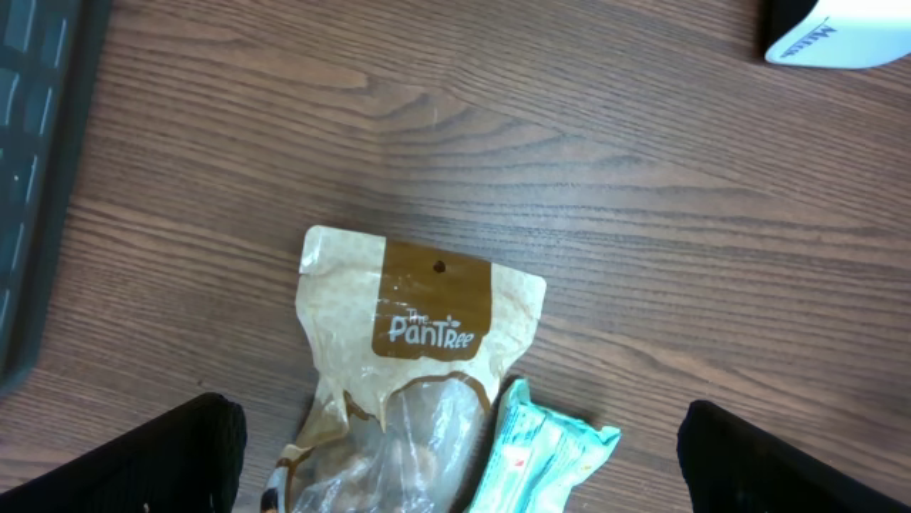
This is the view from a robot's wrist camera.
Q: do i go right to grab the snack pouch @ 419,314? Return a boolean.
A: false
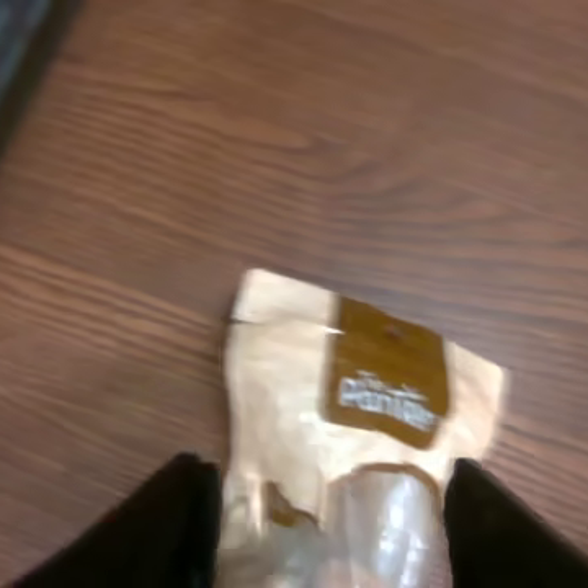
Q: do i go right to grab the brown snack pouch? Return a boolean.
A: true
